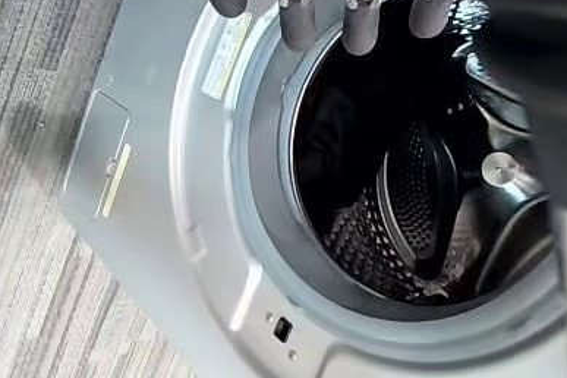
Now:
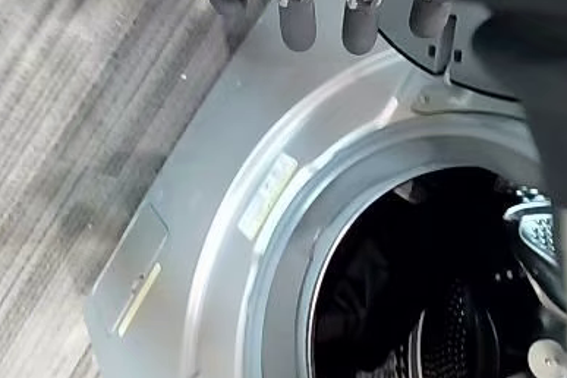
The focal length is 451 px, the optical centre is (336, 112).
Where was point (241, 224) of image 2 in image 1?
[204, 88]
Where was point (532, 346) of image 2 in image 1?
[484, 161]
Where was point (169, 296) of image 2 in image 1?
[147, 169]
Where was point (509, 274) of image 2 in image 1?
[460, 106]
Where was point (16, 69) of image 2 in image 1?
out of view
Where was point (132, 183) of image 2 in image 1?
[75, 76]
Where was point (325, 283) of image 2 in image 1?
[298, 131]
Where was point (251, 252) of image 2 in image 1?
[222, 110]
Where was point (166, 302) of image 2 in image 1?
[145, 175]
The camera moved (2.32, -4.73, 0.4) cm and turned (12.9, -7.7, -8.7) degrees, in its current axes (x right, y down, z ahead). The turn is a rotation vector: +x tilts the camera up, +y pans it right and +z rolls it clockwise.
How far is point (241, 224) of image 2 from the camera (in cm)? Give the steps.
Match in image 1: (204, 88)
Lens distortion: small
With the camera's turn undone = (204, 88) rotated by (-12.9, 7.7, 8.7) degrees = (264, 174)
Shift in y = 174 - 224 = -50 px
Pixels from centre = 174 - 112 = 62 px
Depth = (focal length * move down - pixels from centre * move ahead) / shift = (451 * (-4.73) - 62 * 0.4) / (-50) = (-2133.23 - 24.8) / (-50) = -2158.03 / (-50) = 43.2 cm
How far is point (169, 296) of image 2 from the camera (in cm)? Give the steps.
Match in image 1: (147, 169)
Lens distortion: small
With the camera's turn undone = (147, 169) rotated by (-12.9, 7.7, 8.7) degrees = (194, 246)
Shift in y = 246 - 296 = -50 px
Pixels from centre = 246 - 112 = 134 px
Depth = (focal length * move down - pixels from centre * move ahead) / shift = (451 * (-4.73) - 134 * 0.4) / (-50) = (-2133.23 - 53.6) / (-50) = -2186.83 / (-50) = 43.7 cm
